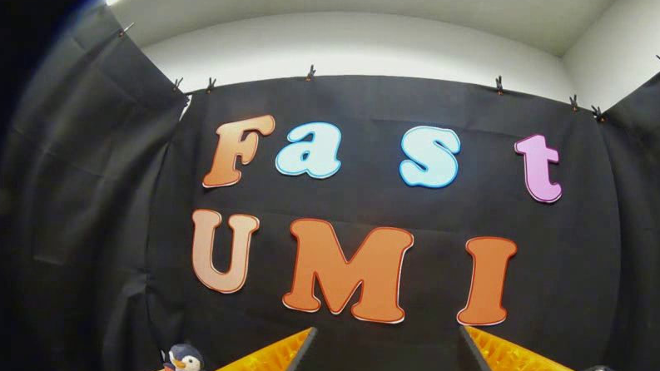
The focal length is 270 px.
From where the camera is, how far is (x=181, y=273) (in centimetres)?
91.6

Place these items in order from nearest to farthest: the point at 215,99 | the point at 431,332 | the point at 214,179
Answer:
the point at 431,332, the point at 214,179, the point at 215,99

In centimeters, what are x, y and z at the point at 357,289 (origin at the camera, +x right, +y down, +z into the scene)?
(6.8, 33.5, 71.5)

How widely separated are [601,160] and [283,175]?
1227 mm

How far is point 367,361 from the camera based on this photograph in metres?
0.616

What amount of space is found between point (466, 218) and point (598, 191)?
57.3 centimetres

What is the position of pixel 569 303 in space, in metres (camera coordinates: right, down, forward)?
(0.728, 0.407, 0.525)

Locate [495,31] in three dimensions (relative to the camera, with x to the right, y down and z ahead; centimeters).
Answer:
(113.5, -144.2, 149.7)

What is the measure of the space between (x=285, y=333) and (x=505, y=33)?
98.08 inches

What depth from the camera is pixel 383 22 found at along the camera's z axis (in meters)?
1.585

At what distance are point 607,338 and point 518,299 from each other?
470mm

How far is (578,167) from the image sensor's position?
0.698 m

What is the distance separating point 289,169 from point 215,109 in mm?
643

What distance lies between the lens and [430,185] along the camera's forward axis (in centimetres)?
79.7

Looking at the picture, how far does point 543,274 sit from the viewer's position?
1.956 ft

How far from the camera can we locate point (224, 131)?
113.6 cm

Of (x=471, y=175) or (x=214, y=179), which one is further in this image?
(x=214, y=179)

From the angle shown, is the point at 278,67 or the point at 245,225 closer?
the point at 245,225

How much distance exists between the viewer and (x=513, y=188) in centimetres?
73.3

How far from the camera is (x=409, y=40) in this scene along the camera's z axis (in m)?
1.444

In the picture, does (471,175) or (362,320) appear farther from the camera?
(471,175)

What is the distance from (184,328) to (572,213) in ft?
5.058

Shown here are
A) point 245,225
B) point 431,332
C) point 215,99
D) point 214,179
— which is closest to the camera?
point 431,332
